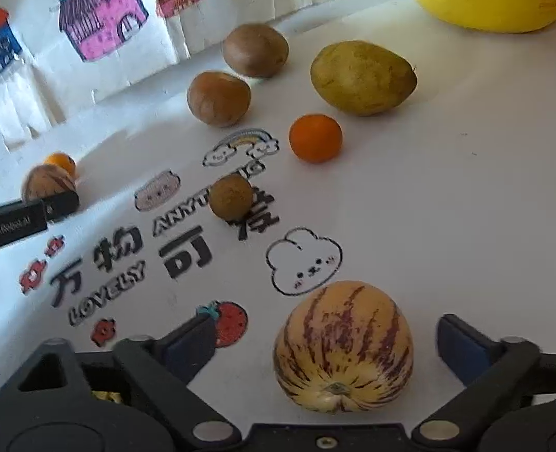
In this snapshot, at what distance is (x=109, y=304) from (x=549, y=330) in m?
0.24

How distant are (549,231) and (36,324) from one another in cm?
33.2

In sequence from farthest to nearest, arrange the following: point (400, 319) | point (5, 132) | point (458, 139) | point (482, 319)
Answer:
point (5, 132) → point (458, 139) → point (482, 319) → point (400, 319)

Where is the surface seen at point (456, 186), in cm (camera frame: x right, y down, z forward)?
(10.3, -2.3, 20.7)

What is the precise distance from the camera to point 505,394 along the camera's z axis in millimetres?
61

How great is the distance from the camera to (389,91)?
9.35 inches

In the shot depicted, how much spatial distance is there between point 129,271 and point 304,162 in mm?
135

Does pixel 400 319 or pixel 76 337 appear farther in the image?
pixel 76 337

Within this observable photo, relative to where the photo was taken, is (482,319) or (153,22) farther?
(153,22)

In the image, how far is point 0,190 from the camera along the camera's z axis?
1.100 ft

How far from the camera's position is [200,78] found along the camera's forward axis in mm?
282

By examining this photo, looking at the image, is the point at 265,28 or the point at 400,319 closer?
the point at 400,319

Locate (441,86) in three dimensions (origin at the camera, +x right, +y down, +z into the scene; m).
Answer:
(0.125, -0.109, 0.267)

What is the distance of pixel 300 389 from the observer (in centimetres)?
12.9

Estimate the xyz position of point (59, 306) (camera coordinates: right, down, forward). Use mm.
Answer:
(-155, 55, 236)

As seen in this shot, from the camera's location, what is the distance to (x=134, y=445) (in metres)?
0.05

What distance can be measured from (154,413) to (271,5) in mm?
384

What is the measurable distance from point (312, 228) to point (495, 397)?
0.534 ft

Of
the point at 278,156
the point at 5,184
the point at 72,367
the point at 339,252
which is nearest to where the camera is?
the point at 72,367

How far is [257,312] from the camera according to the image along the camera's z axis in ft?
0.64

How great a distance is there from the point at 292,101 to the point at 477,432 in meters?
0.29

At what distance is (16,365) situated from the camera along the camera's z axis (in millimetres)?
214

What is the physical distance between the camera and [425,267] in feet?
0.60
